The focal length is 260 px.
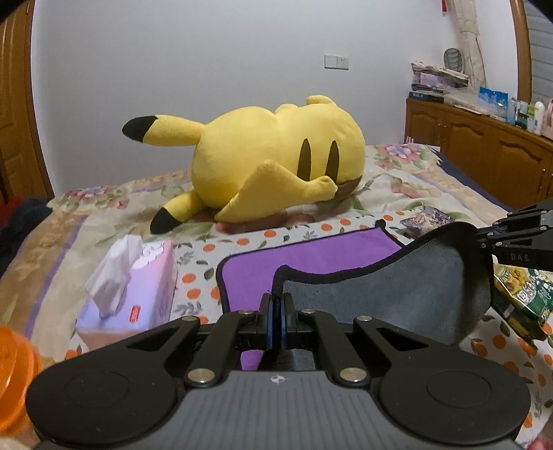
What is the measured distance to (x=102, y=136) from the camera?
1.229 meters

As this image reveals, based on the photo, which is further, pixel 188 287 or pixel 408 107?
pixel 408 107

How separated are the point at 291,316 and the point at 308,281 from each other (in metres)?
0.082

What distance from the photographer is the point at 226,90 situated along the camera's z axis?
51.91 inches

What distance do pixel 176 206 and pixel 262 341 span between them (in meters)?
0.490

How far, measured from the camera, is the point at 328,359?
0.067m

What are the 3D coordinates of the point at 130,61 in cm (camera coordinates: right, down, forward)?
(-87.5, -104.7, 104.4)

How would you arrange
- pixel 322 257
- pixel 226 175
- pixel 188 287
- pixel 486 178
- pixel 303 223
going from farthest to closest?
pixel 486 178 > pixel 303 223 > pixel 226 175 > pixel 322 257 > pixel 188 287

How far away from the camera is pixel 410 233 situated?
439mm

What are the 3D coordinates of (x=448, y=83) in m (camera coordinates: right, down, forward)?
(1.176, -1.089, 1.247)

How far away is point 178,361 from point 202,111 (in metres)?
1.570

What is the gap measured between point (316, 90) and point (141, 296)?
5.302 feet

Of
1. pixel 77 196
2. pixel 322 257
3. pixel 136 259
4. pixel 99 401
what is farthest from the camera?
pixel 77 196

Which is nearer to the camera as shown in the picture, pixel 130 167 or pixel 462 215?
pixel 462 215

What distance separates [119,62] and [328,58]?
130.5 cm

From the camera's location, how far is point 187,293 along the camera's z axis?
1.070 ft

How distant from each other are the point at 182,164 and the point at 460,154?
68.84 inches

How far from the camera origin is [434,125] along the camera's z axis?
4.559 ft

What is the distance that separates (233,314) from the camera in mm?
102

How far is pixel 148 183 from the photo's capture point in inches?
28.83

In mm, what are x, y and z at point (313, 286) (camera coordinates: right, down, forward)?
(25, 34, 188)

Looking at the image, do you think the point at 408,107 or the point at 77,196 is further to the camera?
the point at 408,107

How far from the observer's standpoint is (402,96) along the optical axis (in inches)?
61.04
